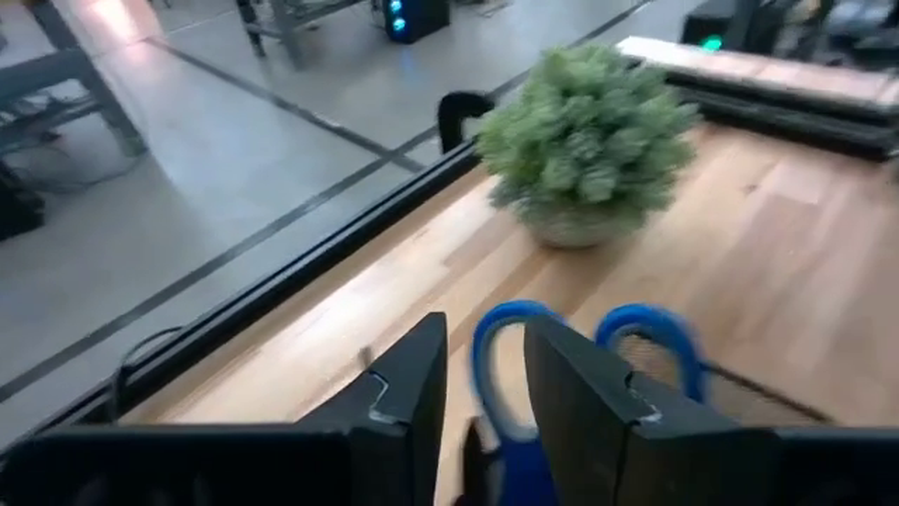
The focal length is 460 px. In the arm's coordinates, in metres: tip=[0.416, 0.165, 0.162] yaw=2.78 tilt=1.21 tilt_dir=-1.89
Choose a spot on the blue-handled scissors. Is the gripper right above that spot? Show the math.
Blue-handled scissors: at (524, 471)
Spot straight below the gripper: (507, 457)
Gap right in the image ≈ 0.006 m
Gap up in the image ≈ -0.004 m
Image right, in the arm's axes = (cos(yaw), sin(yaw)) = (cos(2.78), sin(2.78)) = (-0.935, 0.354)
Image up, in the arm's axes = (-sin(yaw), cos(yaw)) = (-0.354, -0.935)
Move = gap right × image right + gap up × image up = 0.006 × (-0.935, 0.354) + (-0.004) × (-0.354, -0.935) = (-0.004, 0.006) m
Goal = tip + move = (0.416, 0.165) + (-0.004, 0.006) = (0.412, 0.171) m
Length of the move = √((-0.004)² + 0.006²) = 0.007 m
Lined up (within 0.02 m)? 0.007 < 0.02, so yes
